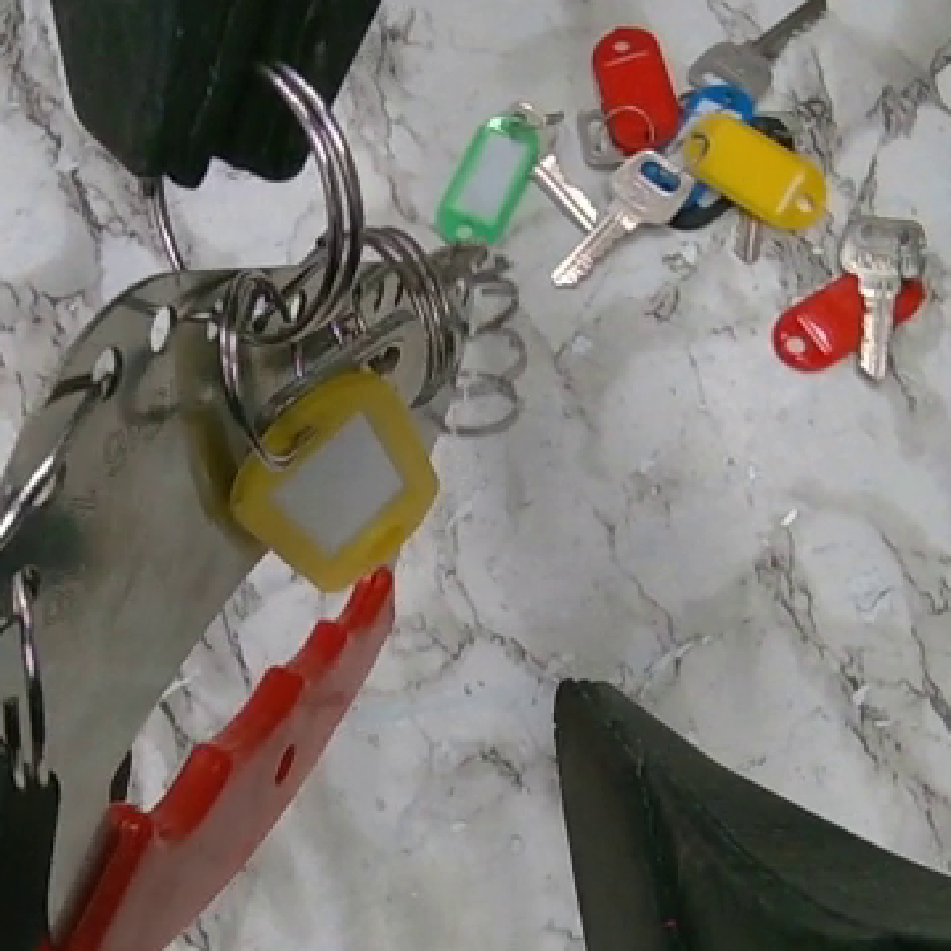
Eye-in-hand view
### Which direction, right or left, is a sideways-moving arm going if it passes over the yellow key at (732, 154) before the green tag at (491, 178)?
left

### If the photo were rotated a quarter turn counterclockwise, would the yellow key at (732, 154) end up nearer the bottom or top?
top

